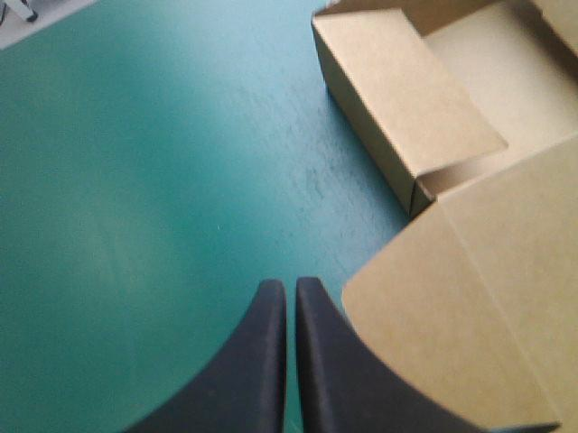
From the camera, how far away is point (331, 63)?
1.311 ft

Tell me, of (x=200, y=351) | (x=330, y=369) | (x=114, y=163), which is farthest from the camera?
(x=114, y=163)

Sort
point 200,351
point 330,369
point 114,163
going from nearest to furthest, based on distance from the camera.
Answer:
point 330,369
point 200,351
point 114,163

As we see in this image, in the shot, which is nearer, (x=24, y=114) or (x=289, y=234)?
(x=289, y=234)

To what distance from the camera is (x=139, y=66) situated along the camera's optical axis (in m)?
0.562

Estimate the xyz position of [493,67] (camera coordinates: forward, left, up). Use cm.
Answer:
(46.0, -21.2, 13.0)

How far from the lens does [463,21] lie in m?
0.486

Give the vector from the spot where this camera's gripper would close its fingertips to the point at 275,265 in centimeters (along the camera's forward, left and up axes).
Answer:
(31.1, 1.1, -3.8)

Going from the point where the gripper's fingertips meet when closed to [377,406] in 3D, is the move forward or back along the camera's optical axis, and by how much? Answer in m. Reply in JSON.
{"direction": "back", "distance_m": 0.057}

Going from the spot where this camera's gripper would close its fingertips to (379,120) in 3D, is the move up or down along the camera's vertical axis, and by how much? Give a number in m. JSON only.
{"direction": "up", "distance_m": 0.089}

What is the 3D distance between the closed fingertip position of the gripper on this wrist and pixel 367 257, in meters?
0.307

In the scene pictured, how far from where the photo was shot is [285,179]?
1.519 feet

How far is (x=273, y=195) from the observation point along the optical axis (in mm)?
460

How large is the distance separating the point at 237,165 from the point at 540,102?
306mm

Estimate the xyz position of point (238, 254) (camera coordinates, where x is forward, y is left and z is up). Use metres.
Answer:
(0.443, 0.046, -0.060)

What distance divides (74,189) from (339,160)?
11.86 inches

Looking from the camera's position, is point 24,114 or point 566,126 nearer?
point 566,126

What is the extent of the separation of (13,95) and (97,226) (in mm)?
243

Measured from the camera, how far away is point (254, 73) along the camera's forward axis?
52.3cm

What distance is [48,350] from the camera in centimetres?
44.7

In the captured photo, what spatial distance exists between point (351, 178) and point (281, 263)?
0.111 meters

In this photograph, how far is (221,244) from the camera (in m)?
0.450

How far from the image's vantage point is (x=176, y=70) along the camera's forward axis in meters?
0.548

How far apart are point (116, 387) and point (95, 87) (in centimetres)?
35.4

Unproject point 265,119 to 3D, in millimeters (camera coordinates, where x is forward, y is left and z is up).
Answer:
(496, 22, 83)
